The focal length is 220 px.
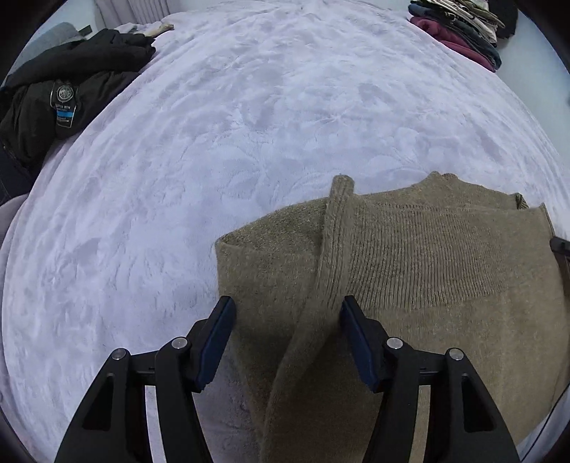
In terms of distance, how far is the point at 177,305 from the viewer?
131mm

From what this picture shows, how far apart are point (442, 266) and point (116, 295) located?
0.242 metres

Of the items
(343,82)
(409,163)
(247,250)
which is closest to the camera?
(247,250)

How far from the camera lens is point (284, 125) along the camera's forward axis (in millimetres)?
173

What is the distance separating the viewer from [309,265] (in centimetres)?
12.8

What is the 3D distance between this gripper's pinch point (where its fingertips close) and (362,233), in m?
0.063

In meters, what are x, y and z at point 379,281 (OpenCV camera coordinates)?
(0.056, 0.023, 0.123)

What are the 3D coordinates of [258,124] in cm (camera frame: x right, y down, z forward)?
(-2.5, -10.4, 17.4)

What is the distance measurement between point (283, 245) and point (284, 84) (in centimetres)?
18.6

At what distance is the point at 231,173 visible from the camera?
0.521ft

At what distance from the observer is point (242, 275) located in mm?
127

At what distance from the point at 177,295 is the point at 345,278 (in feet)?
0.357

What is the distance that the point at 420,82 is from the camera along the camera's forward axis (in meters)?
0.200

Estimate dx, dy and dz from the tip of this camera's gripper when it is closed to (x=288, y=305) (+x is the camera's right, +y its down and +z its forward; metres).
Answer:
(0.001, 0.001, -0.010)

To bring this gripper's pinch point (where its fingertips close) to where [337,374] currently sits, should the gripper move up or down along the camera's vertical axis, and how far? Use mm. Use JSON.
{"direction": "down", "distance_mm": 40}

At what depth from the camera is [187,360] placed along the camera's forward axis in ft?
0.222

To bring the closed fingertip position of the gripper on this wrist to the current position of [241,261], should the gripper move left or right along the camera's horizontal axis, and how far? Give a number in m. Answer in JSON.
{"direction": "left", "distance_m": 0.027}

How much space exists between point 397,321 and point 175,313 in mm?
141

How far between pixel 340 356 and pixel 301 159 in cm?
13.9

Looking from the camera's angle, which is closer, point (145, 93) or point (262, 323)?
point (262, 323)

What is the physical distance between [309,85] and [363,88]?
61 mm

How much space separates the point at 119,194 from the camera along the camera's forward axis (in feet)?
0.527

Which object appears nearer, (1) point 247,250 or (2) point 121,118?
(1) point 247,250

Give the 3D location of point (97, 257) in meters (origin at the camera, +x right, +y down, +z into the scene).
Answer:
(-0.169, 0.014, 0.143)

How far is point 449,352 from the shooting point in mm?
62

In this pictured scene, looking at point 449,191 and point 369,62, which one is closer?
point 449,191

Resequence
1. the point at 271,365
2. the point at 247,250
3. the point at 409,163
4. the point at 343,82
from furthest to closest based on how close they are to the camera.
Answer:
the point at 343,82 → the point at 409,163 → the point at 247,250 → the point at 271,365
